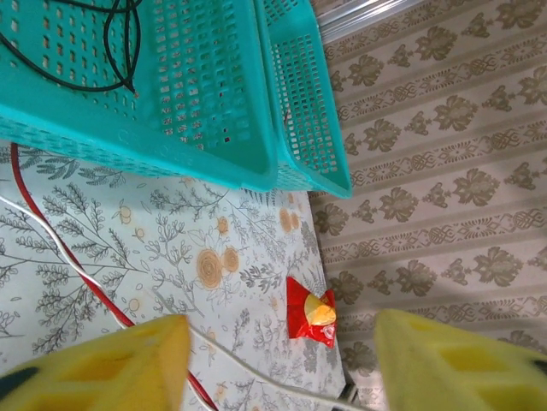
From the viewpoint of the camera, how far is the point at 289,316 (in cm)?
45.7

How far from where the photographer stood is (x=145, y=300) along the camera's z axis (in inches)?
9.95

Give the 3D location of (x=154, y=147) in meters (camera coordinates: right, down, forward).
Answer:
(-0.054, -0.026, 0.147)

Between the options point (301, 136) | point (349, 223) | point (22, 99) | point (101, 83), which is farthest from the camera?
point (349, 223)

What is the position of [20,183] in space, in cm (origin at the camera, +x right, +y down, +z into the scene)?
(-14.8, -1.3, 19.0)

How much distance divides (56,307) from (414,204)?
1.930 ft

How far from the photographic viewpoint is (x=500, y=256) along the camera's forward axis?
566 mm

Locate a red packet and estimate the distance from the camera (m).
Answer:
(309, 312), 0.459 m

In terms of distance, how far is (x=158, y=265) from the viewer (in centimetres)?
27.2

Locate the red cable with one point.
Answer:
(29, 200)

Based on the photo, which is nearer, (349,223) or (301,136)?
(301,136)

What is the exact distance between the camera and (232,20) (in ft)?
0.969

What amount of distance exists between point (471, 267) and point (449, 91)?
0.324 meters

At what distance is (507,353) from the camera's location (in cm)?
6.7

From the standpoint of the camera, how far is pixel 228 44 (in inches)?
11.55

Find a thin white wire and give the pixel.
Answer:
(85,276)

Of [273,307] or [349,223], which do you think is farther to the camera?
[349,223]

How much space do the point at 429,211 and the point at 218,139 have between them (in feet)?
1.577

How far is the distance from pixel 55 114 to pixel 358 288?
2.086ft

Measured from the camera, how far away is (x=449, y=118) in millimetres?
611
